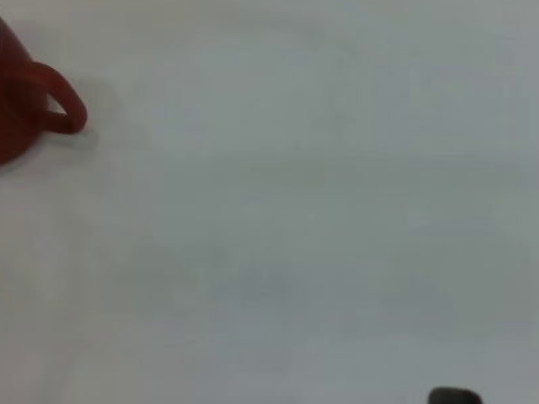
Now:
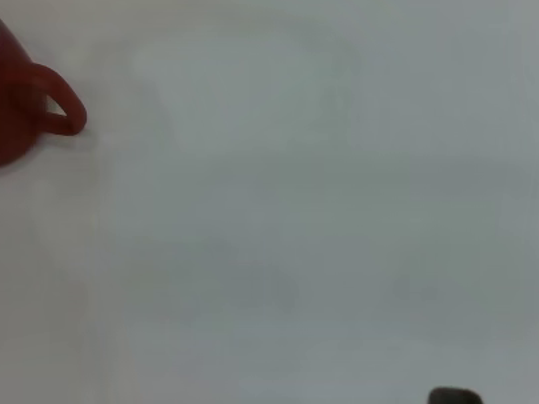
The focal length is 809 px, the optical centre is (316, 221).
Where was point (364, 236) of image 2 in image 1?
[364, 235]
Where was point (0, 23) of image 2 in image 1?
[1, 21]
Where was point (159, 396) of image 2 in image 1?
[158, 394]
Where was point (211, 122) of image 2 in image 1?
[211, 120]
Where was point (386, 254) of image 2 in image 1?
[385, 253]
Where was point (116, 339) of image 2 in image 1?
[116, 337]
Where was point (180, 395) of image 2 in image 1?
[180, 393]
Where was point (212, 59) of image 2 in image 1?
[213, 58]
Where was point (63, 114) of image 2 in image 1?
[63, 112]
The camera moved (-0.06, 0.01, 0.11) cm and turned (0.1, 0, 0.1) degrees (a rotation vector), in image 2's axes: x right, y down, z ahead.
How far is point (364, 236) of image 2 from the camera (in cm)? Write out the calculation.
In image 1: (364, 235)
Lens distortion: small
Without the rotation = (364, 235) rotated by (-0.1, 0, -0.1) degrees = (364, 236)
Shift in x = 364 − 364 = 0 px, too small to triangulate
Estimated depth ≈ 55.6 cm
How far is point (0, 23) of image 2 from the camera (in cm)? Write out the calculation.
In image 1: (1, 21)
Lens distortion: small
Without the rotation = (1, 21) rotated by (-0.1, 0, -0.1) degrees = (1, 23)
Shift in x = 1 − 0 = 1 px, too small to triangulate
Estimated depth ≈ 52.1 cm
